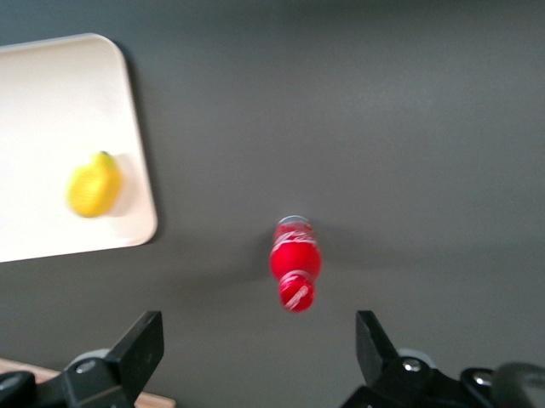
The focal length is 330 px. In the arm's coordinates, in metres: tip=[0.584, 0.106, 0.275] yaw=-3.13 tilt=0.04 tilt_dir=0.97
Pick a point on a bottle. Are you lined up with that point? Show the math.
Bottle: pixel (295, 258)
Where the gripper would land: (274, 212)
Error right in the image: about 0.023 m
Error up in the image: about -0.017 m
Image right, in the arm's axes = (cos(yaw), sin(yaw)) = (cos(-3.13), sin(-3.13)) = (-1.000, -0.012)
Image up, in the arm's axes = (-sin(yaw), cos(yaw)) = (0.012, -1.000)
Move = error right * image right + error up * image up = 0.023 * (-1.000, -0.012) + (-0.017) * (0.012, -1.000) = (-0.023, 0.017) m
Target = tip + move = (0.584, 0.106) + (-0.023, 0.017) = (0.561, 0.123) m
Length of the move = sqrt((-0.023)^2 + 0.017^2) = 0.029 m
Lined up (within 0.02 m)? 0.029 >= 0.02, so no
